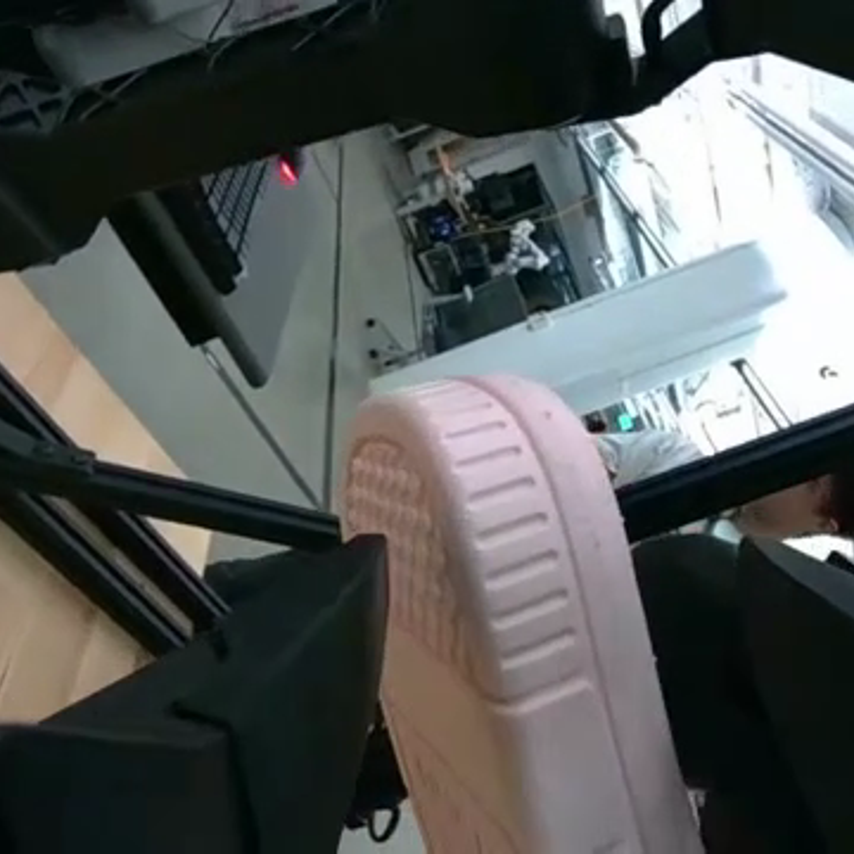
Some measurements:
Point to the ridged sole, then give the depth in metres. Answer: (513, 546), 0.10 metres
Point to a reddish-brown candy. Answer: I can't answer that: there isn't a reddish-brown candy in the photo.
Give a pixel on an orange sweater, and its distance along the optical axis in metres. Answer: I can't spot any orange sweater.
